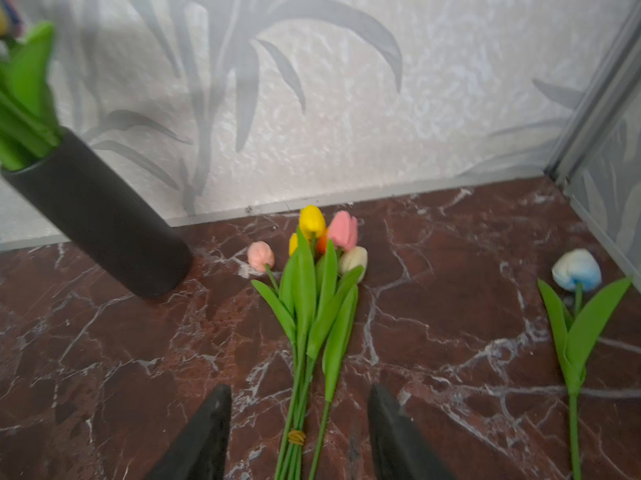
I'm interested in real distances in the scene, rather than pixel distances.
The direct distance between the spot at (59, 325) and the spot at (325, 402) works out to 41 cm.
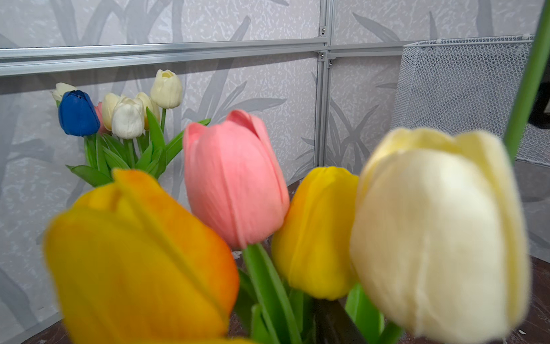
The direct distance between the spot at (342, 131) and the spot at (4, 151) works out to 78 cm.
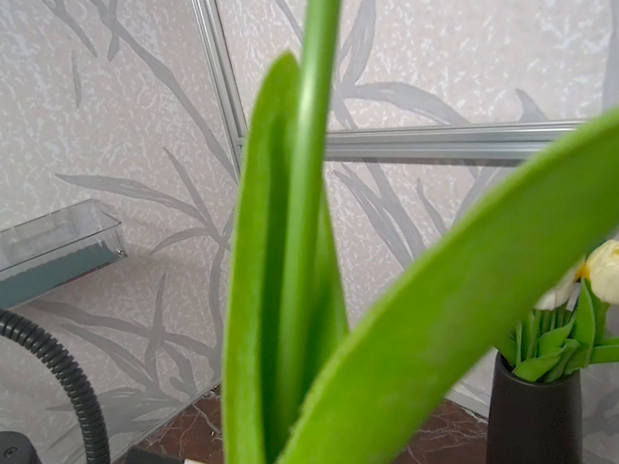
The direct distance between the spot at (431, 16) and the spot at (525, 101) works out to 14 cm.
